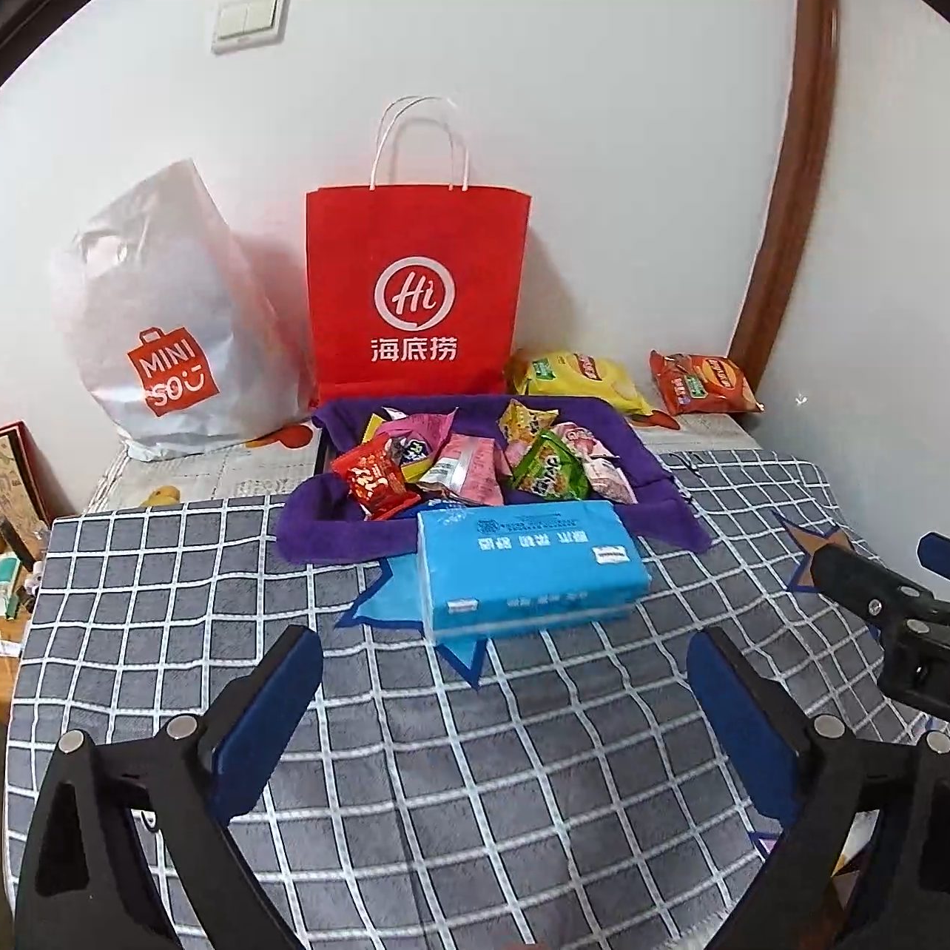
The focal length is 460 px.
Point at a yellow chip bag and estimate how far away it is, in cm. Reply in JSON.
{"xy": [556, 374], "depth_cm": 56.9}
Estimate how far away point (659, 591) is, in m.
0.370
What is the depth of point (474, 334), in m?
0.482
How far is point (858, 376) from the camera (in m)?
0.505
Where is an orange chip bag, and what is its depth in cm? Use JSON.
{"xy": [695, 383], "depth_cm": 63.9}
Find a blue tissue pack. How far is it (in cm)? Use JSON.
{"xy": [498, 570], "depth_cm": 29.5}
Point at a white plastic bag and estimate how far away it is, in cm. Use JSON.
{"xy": [169, 323], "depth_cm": 32.5}
